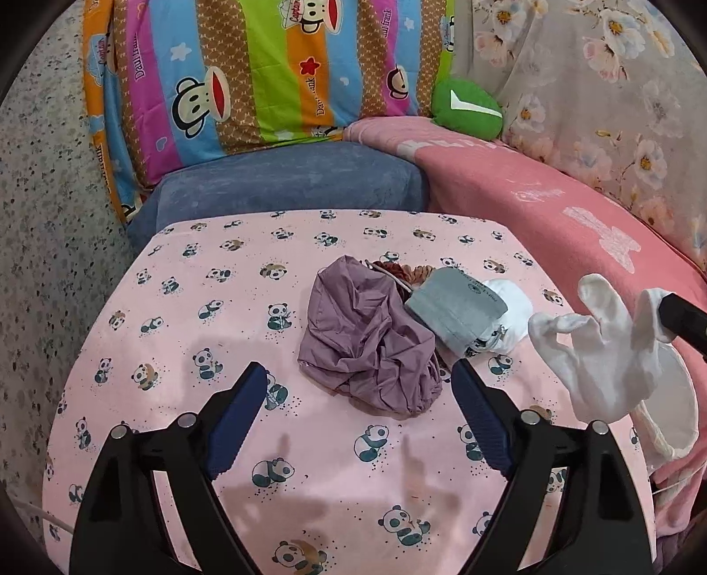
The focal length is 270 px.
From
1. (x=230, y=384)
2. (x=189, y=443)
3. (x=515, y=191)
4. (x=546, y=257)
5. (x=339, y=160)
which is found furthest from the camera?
(x=339, y=160)

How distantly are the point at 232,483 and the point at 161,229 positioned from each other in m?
0.48

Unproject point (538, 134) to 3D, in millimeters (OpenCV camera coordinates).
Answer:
(764, -663, 834)

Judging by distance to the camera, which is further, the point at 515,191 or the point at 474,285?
the point at 515,191

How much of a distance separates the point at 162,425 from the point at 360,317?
0.668ft

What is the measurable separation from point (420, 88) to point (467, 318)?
1.15m

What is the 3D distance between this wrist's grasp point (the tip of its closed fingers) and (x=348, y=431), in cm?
9.3

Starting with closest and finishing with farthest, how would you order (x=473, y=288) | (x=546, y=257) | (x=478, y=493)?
(x=478, y=493)
(x=473, y=288)
(x=546, y=257)

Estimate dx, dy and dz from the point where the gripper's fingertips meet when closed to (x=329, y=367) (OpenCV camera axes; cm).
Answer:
(-2.4, 2.8, 8.2)

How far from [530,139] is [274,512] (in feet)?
4.50

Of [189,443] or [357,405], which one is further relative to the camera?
[357,405]

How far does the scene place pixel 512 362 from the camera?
23.7 cm

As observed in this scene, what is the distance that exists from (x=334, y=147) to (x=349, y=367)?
83.1 centimetres

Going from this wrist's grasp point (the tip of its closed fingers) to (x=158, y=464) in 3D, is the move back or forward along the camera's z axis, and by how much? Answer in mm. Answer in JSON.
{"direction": "back", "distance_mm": 78}

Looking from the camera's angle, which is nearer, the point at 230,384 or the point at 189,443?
the point at 189,443

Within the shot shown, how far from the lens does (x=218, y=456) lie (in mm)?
62

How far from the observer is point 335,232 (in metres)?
0.39

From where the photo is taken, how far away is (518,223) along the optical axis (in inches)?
19.32

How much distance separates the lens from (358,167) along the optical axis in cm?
67.7

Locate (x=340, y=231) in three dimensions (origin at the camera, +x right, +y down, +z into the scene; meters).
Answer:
(-0.028, -0.086, 0.391)

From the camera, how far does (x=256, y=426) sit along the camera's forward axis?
0.604ft

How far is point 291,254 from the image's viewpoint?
34.6 cm

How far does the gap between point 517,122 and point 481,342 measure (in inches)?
46.36

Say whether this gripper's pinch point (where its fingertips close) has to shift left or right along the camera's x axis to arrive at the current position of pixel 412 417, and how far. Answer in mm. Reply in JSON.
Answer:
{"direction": "right", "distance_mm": 42}

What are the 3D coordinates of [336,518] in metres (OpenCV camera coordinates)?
(-0.016, 0.156, 0.137)

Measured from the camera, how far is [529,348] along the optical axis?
0.821ft

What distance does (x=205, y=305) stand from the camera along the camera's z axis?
0.896 ft
